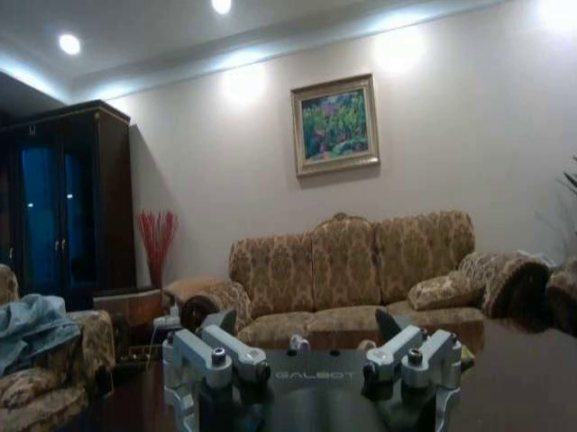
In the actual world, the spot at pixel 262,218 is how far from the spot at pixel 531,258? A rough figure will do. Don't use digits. two hundred eight centimetres
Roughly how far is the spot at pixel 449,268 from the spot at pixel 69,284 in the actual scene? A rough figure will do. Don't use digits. three hundred thirty-eight centimetres
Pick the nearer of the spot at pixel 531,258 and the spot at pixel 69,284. the spot at pixel 531,258
